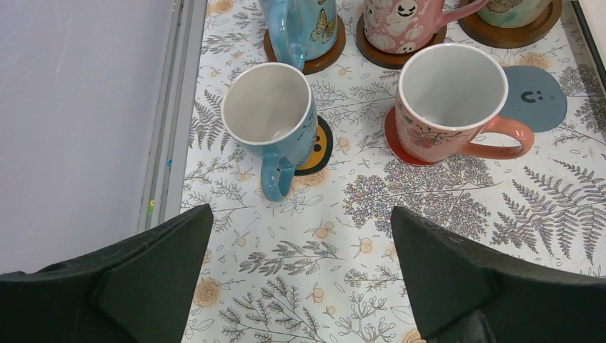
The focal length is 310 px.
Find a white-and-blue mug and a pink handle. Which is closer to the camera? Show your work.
White-and-blue mug: at (268, 105), depth ≈ 32.5 cm
Pink handle: at (508, 126), depth ≈ 24.3 cm
Compare the depths: 24.3 < 32.5
Closer to the camera: pink handle
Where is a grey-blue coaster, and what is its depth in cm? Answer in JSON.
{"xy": [537, 103], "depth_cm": 32.9}
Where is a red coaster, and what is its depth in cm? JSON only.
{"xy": [392, 144], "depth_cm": 34.2}
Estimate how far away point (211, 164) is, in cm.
37.8
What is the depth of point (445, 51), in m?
0.256
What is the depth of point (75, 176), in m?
0.332
